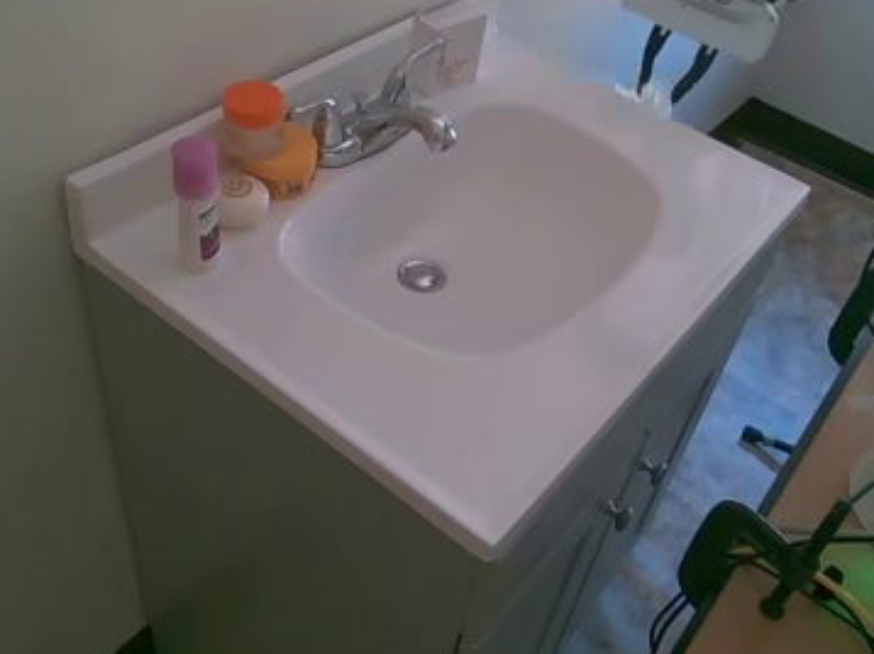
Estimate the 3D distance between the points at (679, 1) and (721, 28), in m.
0.063
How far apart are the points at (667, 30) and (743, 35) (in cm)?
9.4
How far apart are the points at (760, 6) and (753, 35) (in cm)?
4.1
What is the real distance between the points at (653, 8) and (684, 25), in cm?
4.6
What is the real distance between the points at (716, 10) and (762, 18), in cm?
5.7
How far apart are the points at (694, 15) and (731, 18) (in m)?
0.045
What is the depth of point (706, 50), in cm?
122.5
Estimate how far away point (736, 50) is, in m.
1.212
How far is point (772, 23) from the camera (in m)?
1.182
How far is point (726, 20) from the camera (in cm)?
119.5
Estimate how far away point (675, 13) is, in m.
1.200
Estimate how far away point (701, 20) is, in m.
1.200
